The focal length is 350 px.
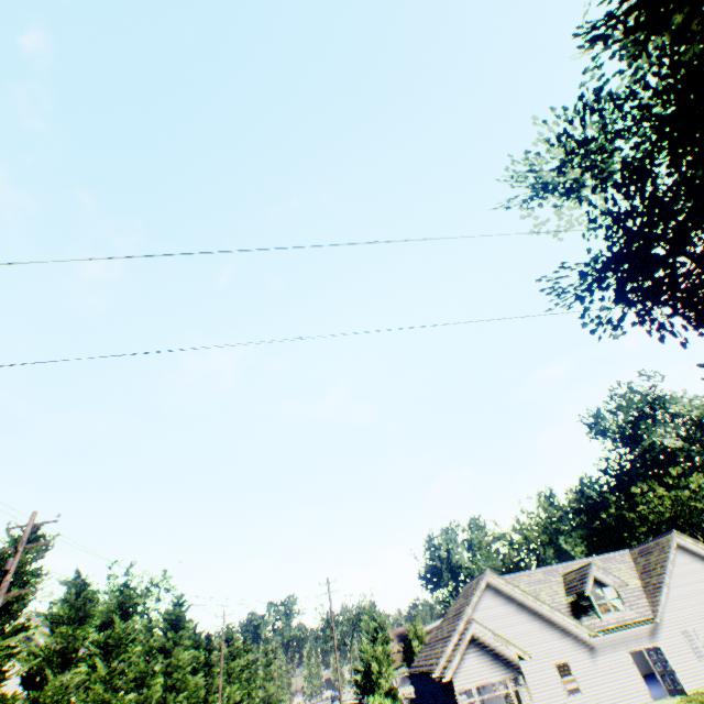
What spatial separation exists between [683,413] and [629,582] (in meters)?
58.9

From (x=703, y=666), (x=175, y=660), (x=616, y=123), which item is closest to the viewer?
(x=616, y=123)

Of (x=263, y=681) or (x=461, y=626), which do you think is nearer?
(x=461, y=626)

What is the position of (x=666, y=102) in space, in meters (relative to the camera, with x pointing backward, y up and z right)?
(-6.11, 4.32, 5.45)

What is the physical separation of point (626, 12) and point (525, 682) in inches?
1118

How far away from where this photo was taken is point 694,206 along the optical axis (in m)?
5.71

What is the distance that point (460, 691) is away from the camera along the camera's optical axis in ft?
138

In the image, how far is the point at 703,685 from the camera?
2091 cm

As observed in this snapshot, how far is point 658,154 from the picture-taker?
721 centimetres

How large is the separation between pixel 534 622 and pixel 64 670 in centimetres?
2707

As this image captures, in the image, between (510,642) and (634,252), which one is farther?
(510,642)

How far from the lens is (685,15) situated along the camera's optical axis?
3803 mm

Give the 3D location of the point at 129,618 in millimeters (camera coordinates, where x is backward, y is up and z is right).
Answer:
(-24281, -18401, -15365)

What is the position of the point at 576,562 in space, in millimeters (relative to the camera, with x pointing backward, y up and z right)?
(-29469, -17635, 18832)

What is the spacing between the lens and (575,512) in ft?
244

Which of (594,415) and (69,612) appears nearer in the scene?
(69,612)

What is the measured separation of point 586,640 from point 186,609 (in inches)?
1314

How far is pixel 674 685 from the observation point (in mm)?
20391

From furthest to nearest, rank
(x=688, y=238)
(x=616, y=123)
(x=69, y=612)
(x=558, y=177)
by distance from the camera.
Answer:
(x=69, y=612)
(x=558, y=177)
(x=616, y=123)
(x=688, y=238)

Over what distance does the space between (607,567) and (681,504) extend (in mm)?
35114

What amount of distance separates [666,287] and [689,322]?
757 millimetres

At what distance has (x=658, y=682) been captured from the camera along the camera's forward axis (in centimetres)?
2456

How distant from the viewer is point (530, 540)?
73.8 meters
